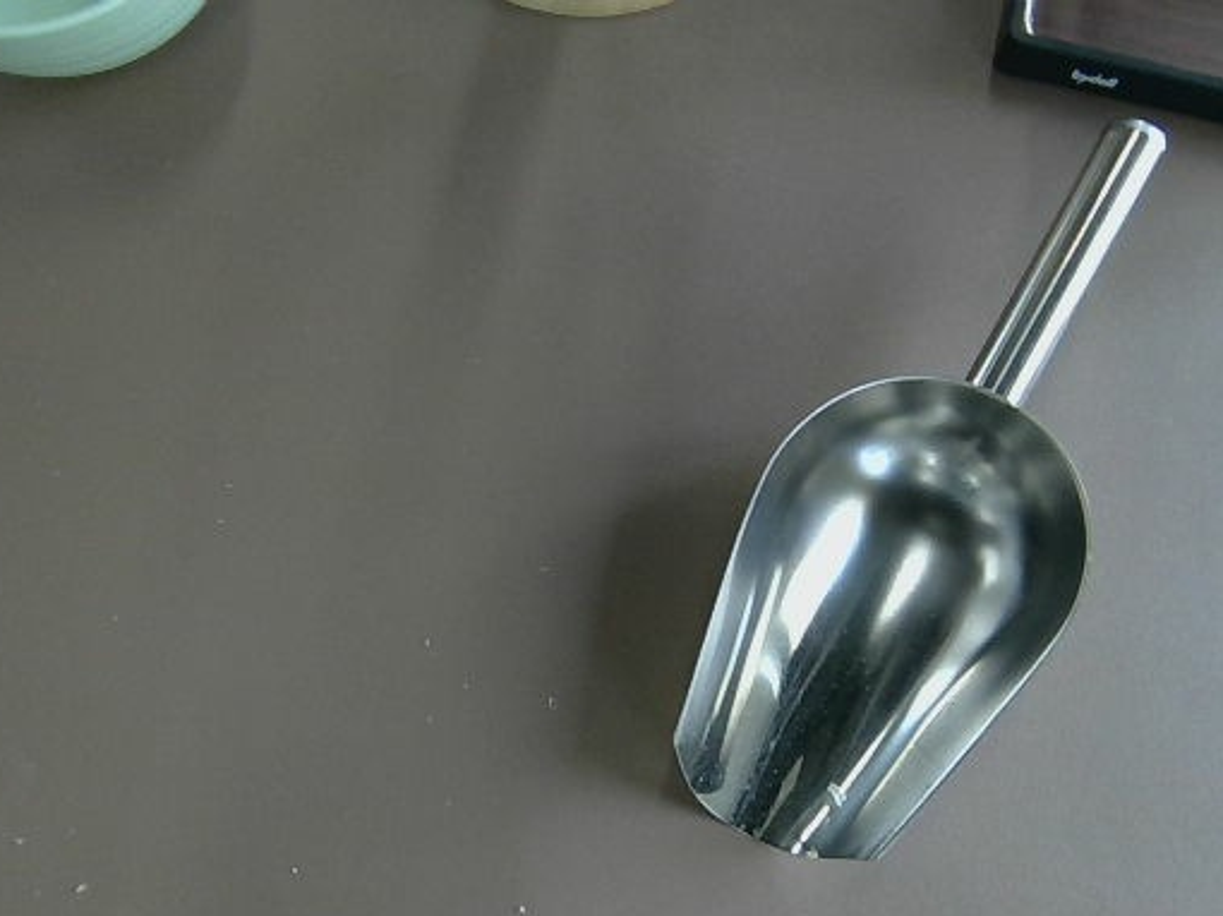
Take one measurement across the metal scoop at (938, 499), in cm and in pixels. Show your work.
Physical span ≈ 23.5 cm
Opposite edges: (768, 842), (1128, 121)
Span in the image = √((1128 - 768)² + (842 - 121)²) = 806 px
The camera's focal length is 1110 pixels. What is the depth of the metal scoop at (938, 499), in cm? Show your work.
Depth = focal length · physical span / span in the image = 1110 · 23.5 / 806 = 32.4 cm
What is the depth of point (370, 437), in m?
0.362
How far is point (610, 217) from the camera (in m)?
0.376
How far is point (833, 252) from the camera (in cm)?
37.5
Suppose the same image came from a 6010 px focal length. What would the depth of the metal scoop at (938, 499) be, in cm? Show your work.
Depth = focal length · physical span / span in the image = 6010 · 23.5 / 806 = 175.2 cm
